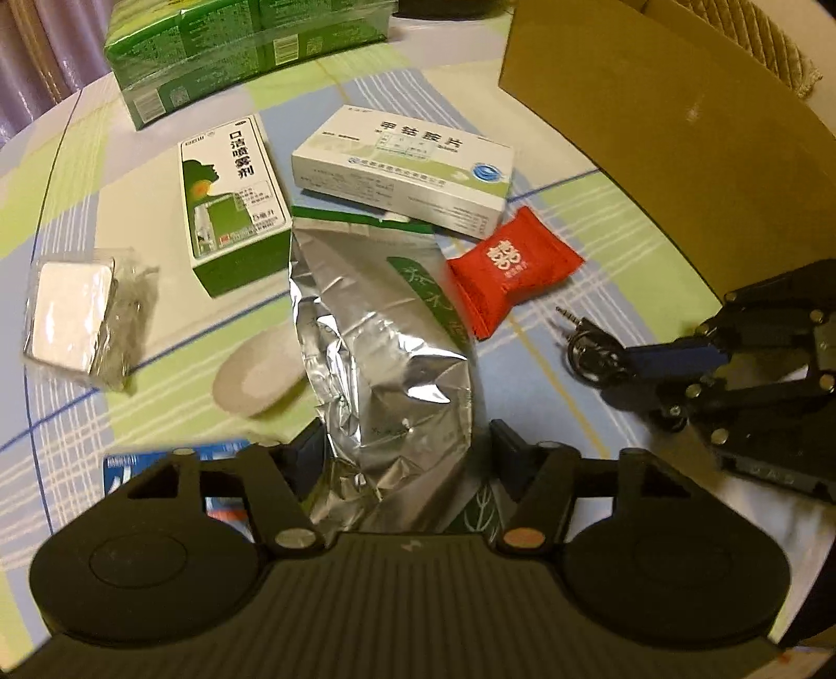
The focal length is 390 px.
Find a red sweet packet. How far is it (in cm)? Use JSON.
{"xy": [509, 272], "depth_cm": 18.2}
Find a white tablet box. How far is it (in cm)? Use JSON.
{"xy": [408, 167], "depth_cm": 19.5}
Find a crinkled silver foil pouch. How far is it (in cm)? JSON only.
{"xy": [386, 344], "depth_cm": 12.8}
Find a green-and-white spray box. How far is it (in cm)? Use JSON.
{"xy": [229, 204], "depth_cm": 17.9}
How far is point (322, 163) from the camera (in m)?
0.19
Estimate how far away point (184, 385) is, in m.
0.17
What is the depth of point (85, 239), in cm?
20.1
